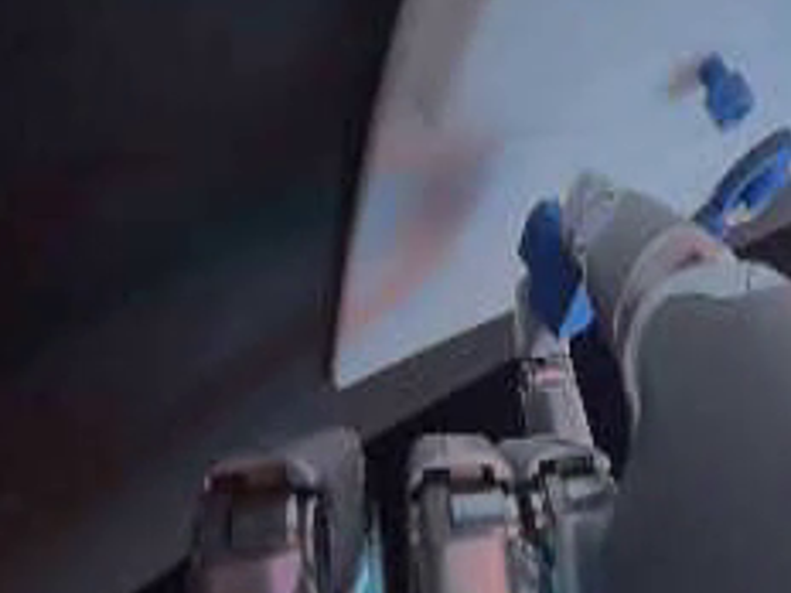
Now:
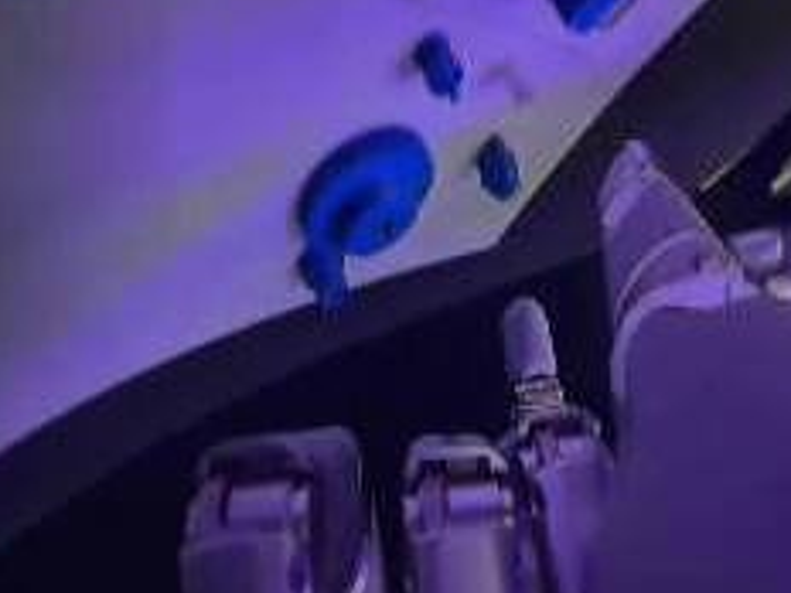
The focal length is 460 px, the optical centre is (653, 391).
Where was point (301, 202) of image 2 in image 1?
[727, 169]
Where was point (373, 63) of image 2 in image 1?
out of view
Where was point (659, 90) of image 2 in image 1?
out of view
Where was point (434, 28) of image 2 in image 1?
out of view
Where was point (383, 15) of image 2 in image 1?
out of view
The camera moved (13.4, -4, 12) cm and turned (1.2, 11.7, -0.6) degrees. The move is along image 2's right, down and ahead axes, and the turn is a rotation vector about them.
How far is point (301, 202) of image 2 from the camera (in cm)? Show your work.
Same point in image 1: (727, 169)
Lens distortion: too large to triangulate
Estimated depth ≈ 14.8 cm
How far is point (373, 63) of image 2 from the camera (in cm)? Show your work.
Same point in image 1: out of view, so can't triangulate
Estimated depth ≈ 12.3 cm
